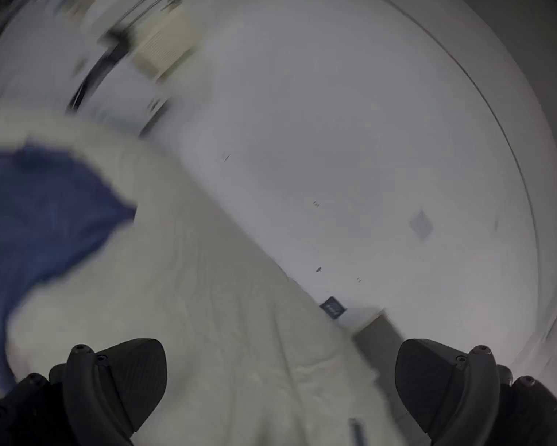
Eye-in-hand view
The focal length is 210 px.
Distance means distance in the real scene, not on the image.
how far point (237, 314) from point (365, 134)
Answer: about 5 feet
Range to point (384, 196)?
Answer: about 4 feet
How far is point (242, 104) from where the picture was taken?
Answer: about 4 feet
